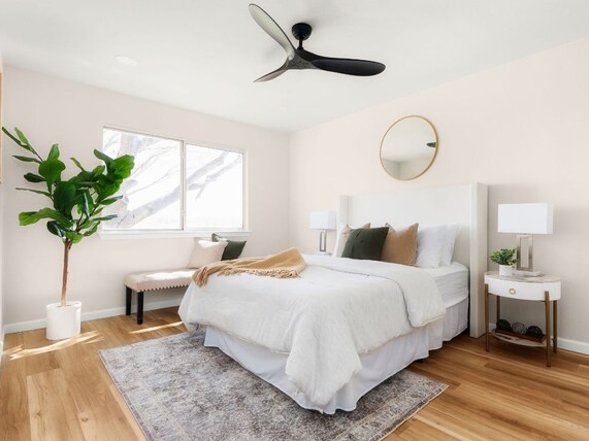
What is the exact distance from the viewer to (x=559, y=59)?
8.98 ft

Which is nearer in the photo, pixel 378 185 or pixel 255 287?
pixel 255 287

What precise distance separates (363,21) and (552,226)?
86.4 inches

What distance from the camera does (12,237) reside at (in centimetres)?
329

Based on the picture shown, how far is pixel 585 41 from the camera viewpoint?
2.61 meters

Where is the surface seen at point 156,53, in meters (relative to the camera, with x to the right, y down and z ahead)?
(-1.21, -1.47, 2.95)

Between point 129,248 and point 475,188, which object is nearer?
point 475,188

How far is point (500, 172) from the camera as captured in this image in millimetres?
3101

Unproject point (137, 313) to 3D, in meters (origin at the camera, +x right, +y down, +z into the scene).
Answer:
(-1.68, 1.00, 3.61)

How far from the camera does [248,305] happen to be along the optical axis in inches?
88.6

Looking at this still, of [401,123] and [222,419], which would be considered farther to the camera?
[401,123]

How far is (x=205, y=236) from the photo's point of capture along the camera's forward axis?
4.53 meters

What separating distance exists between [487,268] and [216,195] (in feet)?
11.7

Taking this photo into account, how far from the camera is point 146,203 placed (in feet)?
13.8

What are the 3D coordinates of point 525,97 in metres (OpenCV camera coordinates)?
(2.09, -1.12, 2.93)

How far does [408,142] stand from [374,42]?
4.63 ft

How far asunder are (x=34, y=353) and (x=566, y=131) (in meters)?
4.75

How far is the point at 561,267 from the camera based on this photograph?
2.74 metres

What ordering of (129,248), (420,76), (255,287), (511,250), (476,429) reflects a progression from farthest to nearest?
(129,248), (420,76), (511,250), (255,287), (476,429)

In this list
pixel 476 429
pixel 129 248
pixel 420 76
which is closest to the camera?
pixel 476 429

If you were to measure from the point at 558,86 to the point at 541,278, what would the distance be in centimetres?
165

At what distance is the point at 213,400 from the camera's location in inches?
78.4

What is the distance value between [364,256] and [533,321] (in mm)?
1585
